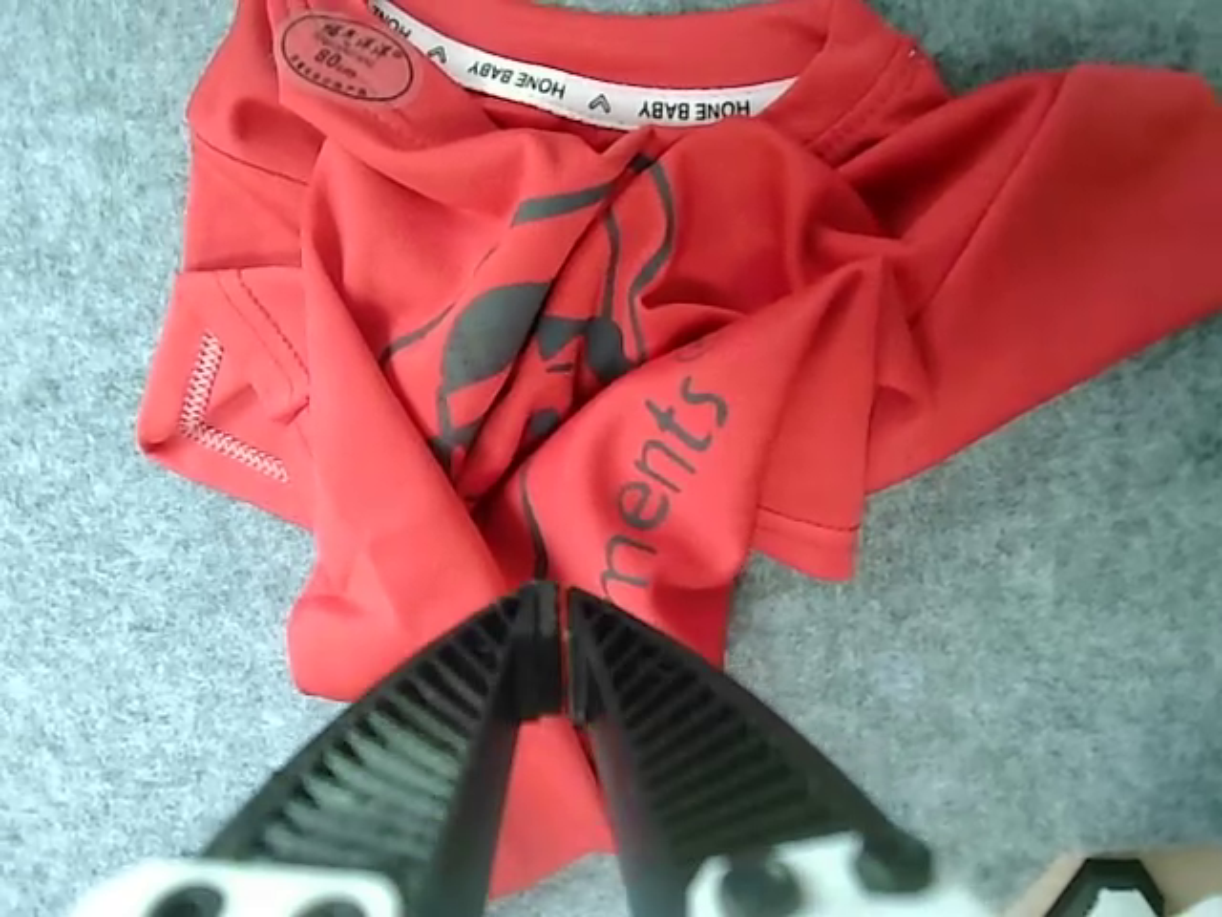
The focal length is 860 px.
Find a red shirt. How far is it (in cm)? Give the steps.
Position in the image: (575, 344)
Endpoints: (159, 349), (1138, 349)
Span in the image = 1138 - 159 = 979 px
True span ≈ 24.3 cm
Distance from the camera = focal length × true span / span in the image = 860 × 24.3 / 979 = 21.3 cm
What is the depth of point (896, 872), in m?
0.075
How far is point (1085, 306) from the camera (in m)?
0.181
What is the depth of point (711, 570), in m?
0.206
